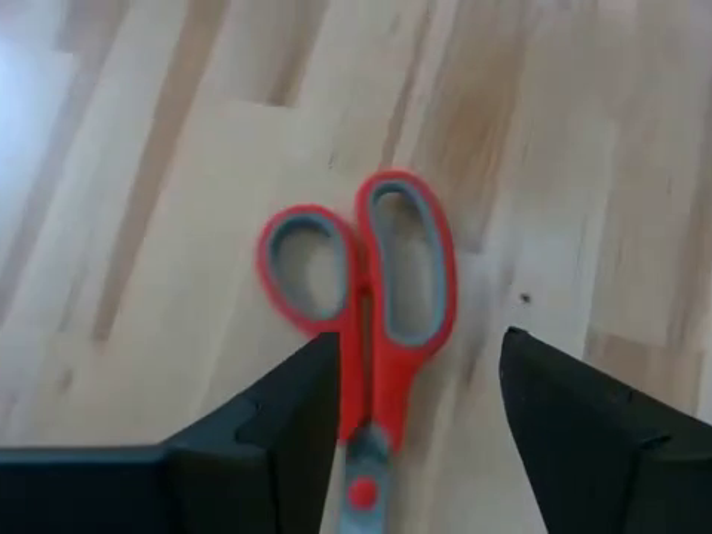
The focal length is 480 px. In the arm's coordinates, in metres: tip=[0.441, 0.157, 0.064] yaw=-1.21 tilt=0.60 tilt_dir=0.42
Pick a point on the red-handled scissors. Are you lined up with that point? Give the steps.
Red-handled scissors: pixel (373, 399)
Spot straight below the gripper: (420, 368)
Offset right in the picture ≈ -0.017 m
Offset up in the picture ≈ -0.011 m
Picture right, in the arm's axes = (cos(yaw), sin(yaw)) = (cos(-1.21), sin(-1.21)) = (0.353, -0.936)
Picture up, in the arm's axes = (-sin(yaw), cos(yaw)) = (0.936, 0.353)
Move = offset right × picture right + offset up × picture up = -0.017 × (0.353, -0.936) + (-0.011) × (0.936, 0.353) = (-0.016, 0.012) m
New position = tip + move = (0.441, 0.157) + (-0.016, 0.012) = (0.425, 0.169) m
Distance to move = √((-0.016)² + 0.012²) = 0.02000 m
Lined up (within 0.02 m)? 0.02000 ≥ 0.02, so no
